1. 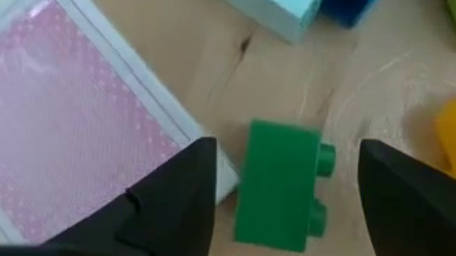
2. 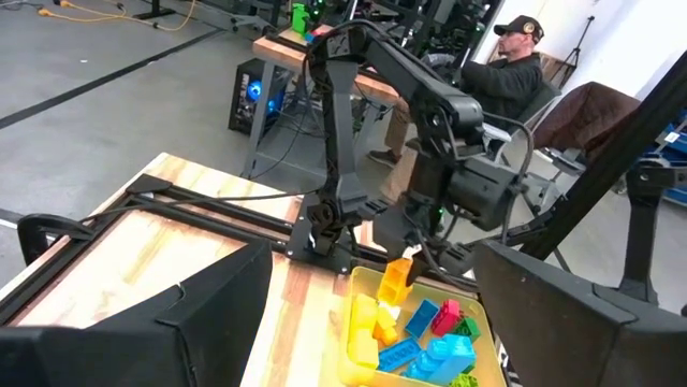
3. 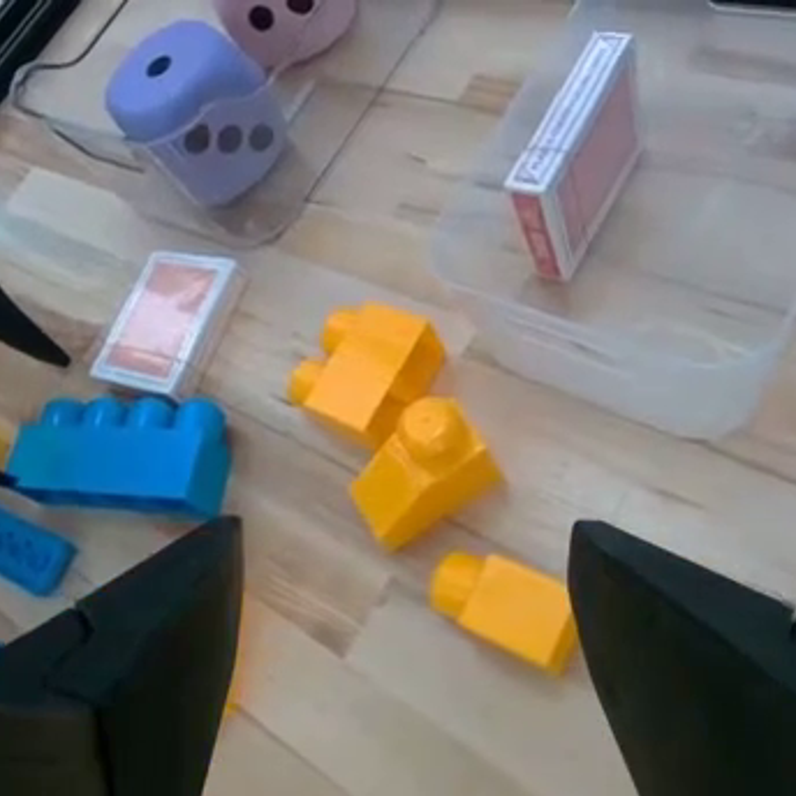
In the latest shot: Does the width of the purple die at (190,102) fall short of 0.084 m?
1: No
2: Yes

1

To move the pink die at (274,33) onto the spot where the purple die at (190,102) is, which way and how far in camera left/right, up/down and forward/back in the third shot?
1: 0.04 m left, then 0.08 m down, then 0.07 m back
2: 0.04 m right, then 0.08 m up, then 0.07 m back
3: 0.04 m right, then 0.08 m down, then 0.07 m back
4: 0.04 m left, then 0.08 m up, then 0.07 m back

1

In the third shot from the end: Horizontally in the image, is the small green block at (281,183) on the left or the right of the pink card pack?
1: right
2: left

1

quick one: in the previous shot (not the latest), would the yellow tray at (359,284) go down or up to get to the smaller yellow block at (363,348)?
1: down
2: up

1

